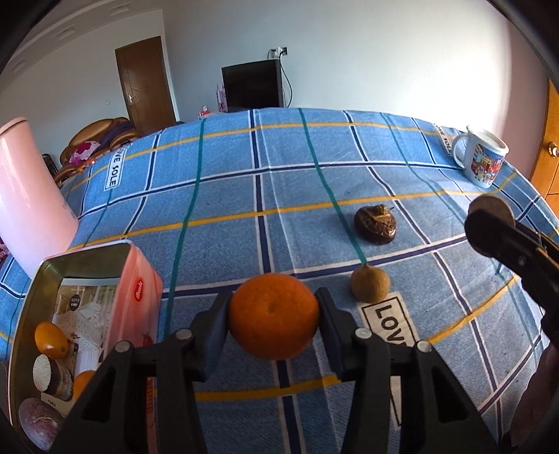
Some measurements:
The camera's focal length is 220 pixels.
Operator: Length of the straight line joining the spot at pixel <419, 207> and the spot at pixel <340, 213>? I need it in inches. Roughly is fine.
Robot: Roughly 4 inches
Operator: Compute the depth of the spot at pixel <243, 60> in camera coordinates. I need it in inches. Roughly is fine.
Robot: Roughly 58 inches
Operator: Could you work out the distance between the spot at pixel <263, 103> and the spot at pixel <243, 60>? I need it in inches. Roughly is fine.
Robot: Roughly 26 inches
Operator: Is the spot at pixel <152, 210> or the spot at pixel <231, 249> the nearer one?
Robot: The spot at pixel <231, 249>
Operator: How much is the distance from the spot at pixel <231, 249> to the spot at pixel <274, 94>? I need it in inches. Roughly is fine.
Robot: Roughly 59 inches
